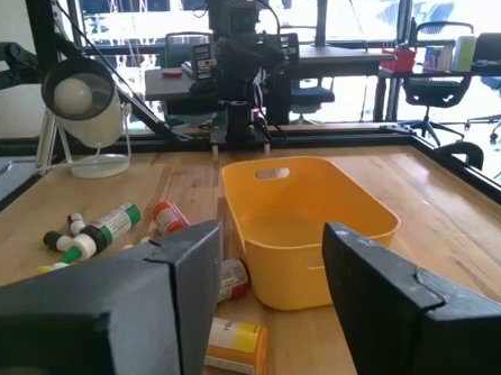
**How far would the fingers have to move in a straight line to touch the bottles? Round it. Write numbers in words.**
Thirty-six centimetres.

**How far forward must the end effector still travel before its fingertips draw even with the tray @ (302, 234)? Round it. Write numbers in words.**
Thirty centimetres.

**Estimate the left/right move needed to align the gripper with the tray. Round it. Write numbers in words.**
Right: six centimetres.

